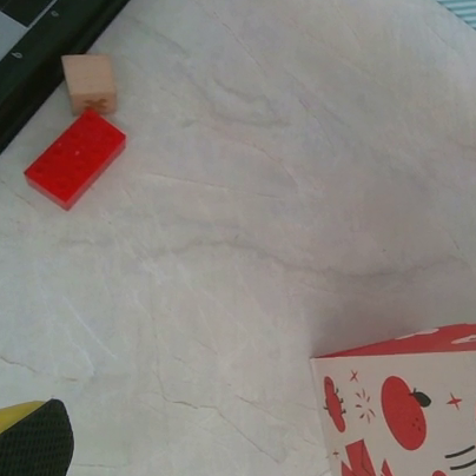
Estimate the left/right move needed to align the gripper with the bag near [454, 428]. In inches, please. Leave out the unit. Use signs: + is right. +2.9
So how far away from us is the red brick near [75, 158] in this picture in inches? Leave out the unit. 12.0
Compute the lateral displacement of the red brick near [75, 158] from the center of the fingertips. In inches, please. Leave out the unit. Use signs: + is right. -5.7
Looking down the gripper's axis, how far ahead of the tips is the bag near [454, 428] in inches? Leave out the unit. 3.4
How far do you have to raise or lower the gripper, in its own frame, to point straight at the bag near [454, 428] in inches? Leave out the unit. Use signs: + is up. -3.7
